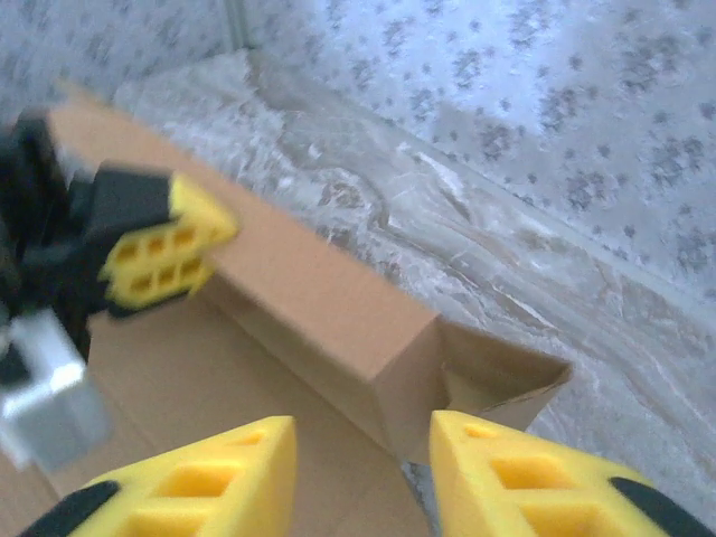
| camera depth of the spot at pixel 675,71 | 35 cm |
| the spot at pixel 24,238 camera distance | 17 cm |
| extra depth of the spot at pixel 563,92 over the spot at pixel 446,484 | 34 cm |
